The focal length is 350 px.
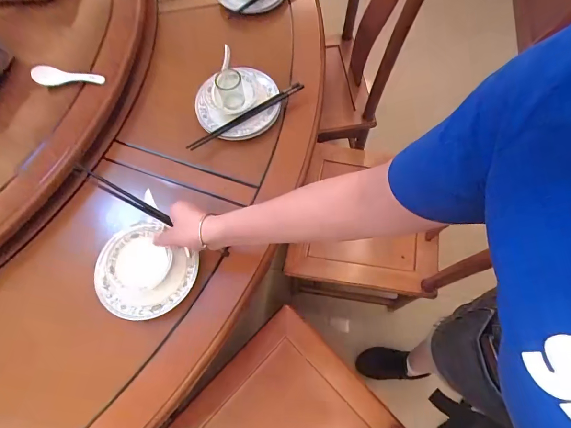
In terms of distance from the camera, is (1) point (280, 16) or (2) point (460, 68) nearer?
(1) point (280, 16)

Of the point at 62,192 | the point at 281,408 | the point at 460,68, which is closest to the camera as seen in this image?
the point at 62,192

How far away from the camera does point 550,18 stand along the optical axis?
3.887 ft

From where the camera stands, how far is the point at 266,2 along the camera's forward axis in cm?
80.0

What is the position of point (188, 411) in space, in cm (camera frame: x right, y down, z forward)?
(-22.5, 46.0, 80.9)

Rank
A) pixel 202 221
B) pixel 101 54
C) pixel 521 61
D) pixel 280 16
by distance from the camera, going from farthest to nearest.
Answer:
pixel 280 16
pixel 101 54
pixel 202 221
pixel 521 61

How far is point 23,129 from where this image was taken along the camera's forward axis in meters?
0.667

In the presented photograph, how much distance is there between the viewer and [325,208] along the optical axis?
1.460ft

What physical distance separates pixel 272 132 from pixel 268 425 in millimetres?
1134

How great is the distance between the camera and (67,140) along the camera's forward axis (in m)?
0.690

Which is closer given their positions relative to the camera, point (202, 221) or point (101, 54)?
point (202, 221)

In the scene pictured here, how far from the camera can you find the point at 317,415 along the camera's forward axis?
1.348m

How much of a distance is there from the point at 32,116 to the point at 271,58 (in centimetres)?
66.4

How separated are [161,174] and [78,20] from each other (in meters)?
0.398

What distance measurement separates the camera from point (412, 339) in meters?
1.495

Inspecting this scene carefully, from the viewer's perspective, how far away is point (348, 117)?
3.424 ft

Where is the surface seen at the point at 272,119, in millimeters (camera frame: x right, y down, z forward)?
(-25, -186, 681)

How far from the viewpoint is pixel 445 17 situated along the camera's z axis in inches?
33.13

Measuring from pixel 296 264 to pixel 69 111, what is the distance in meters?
0.606

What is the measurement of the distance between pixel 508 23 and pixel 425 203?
1099 millimetres

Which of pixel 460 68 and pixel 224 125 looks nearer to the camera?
pixel 224 125

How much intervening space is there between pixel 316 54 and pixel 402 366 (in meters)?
1.044

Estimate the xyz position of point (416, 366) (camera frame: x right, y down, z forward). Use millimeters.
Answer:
(401, 470, 1065)
